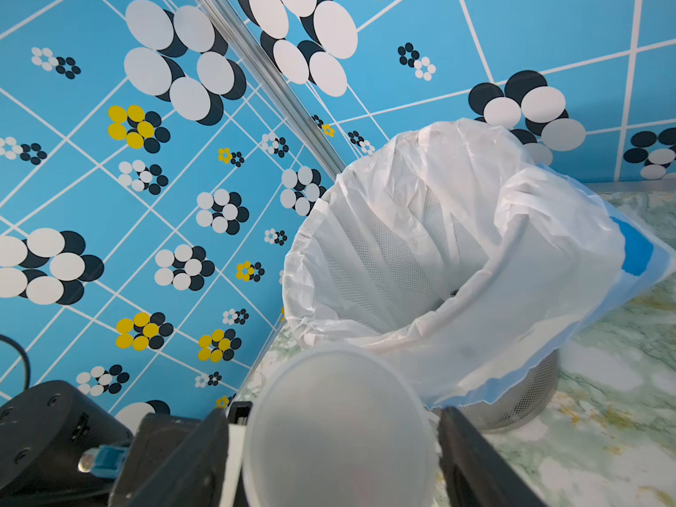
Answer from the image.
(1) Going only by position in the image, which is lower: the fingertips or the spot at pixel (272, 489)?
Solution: the spot at pixel (272, 489)
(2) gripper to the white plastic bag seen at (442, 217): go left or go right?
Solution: right
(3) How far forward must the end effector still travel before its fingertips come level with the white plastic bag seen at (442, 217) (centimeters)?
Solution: 29.0 cm
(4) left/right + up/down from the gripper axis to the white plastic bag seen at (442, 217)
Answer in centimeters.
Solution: right: 14.1 cm and down: 4.3 cm
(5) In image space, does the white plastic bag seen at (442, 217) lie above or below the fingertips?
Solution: above
